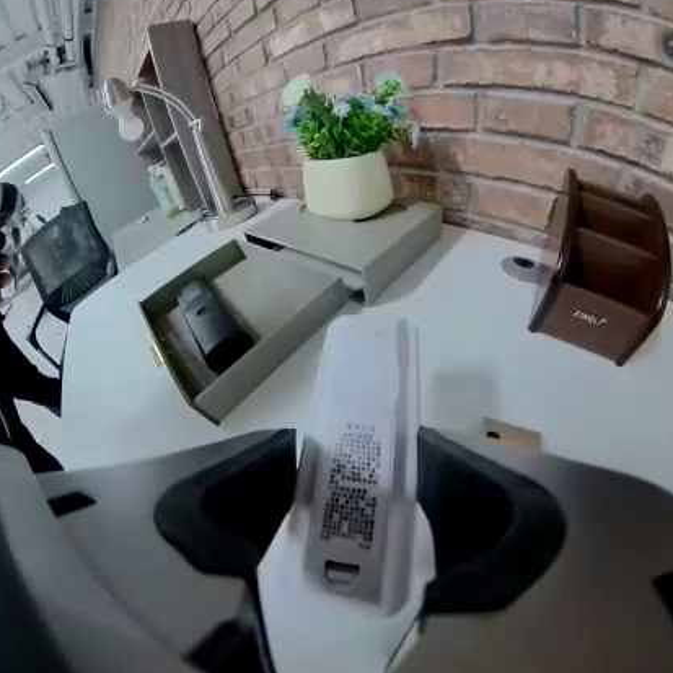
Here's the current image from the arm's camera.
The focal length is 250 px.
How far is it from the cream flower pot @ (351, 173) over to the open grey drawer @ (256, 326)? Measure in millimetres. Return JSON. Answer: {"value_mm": 212}
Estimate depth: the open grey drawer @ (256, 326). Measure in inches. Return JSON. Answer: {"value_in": 10.3}
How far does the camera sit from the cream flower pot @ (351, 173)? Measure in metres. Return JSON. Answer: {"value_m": 0.276}
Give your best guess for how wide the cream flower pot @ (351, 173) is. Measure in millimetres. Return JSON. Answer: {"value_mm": 77}
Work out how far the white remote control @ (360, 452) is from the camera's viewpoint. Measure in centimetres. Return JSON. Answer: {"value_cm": 8.7}
